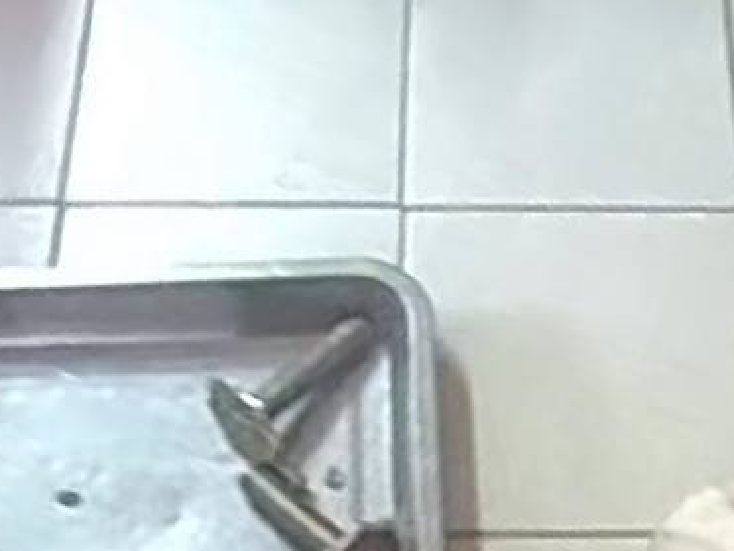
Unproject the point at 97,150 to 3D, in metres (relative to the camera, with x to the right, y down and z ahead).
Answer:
(-0.170, -0.079, 1.011)

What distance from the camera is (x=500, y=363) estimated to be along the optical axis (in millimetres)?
904

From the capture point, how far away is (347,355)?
90.6 cm

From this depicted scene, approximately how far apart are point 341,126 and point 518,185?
12.2cm

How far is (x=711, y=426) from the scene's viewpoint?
0.883 m

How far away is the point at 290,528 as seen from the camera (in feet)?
2.764

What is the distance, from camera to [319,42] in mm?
1053

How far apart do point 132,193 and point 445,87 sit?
0.218m

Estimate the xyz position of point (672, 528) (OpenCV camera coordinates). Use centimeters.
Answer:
(15.3, 12.7, 77.5)

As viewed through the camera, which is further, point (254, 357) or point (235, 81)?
point (235, 81)

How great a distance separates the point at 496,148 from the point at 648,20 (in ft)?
0.450

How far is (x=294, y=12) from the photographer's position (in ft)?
3.482

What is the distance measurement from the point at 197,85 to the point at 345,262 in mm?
214

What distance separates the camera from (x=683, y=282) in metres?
0.910

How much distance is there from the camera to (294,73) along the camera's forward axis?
41.12 inches

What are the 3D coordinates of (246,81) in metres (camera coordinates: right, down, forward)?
(-0.078, -0.127, 1.038)

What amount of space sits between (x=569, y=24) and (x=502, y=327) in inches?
9.98

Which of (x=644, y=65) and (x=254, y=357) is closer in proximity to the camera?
(x=254, y=357)

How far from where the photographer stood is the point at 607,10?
1.053 m

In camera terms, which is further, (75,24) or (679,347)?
(75,24)

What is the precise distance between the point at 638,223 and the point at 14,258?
0.377 m
